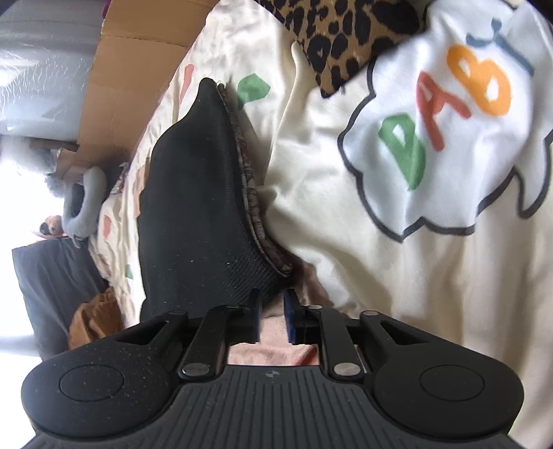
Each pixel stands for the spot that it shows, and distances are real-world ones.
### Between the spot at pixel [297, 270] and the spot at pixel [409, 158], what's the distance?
0.098 meters

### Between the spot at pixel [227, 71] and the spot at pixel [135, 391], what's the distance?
0.328 meters

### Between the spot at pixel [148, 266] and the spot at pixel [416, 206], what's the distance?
0.346 meters

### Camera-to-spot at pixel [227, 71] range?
0.268 meters

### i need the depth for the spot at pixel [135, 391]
0.045 meters

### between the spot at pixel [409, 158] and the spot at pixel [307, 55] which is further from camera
The spot at pixel [307, 55]

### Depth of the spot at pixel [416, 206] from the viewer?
0.115 meters

